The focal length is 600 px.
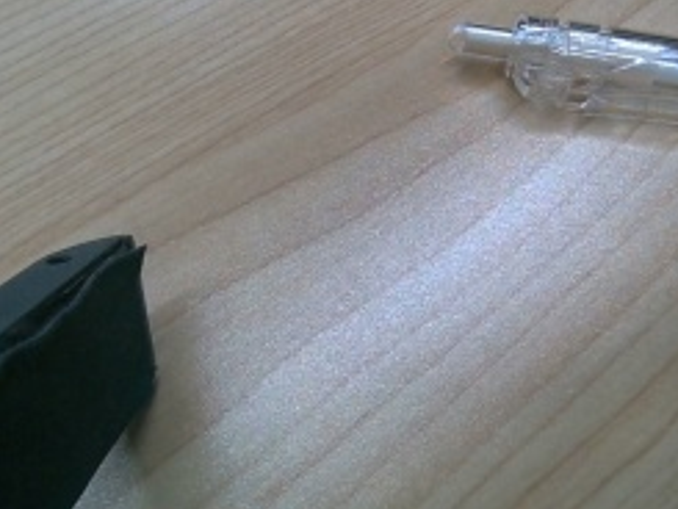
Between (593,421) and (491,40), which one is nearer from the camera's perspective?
(593,421)

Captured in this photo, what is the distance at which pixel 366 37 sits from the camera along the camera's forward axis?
125mm

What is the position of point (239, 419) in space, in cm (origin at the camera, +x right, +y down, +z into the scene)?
(-1.5, 2.6, 9.6)

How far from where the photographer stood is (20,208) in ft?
0.377

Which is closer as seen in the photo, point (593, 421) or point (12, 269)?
point (593, 421)

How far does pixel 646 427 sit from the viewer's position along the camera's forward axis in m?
0.089

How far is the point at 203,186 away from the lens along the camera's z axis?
0.373ft

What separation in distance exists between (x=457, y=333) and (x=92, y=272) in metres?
0.055

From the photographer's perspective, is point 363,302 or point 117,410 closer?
point 117,410

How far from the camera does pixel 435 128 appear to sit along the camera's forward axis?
0.114 meters

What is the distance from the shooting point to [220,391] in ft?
0.321

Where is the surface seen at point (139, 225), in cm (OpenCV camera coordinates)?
(-3.5, -0.5, 11.1)

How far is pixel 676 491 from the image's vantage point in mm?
84

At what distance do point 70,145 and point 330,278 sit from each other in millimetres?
57

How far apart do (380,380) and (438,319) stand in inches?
0.55

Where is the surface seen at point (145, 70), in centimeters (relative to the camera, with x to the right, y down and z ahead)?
(-3.8, -3.7, 12.6)

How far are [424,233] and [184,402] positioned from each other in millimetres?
49

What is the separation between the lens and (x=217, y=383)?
9.8cm

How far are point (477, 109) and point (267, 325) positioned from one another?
2.26 inches

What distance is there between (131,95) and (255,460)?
2.95 inches

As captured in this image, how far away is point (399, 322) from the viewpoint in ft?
0.326
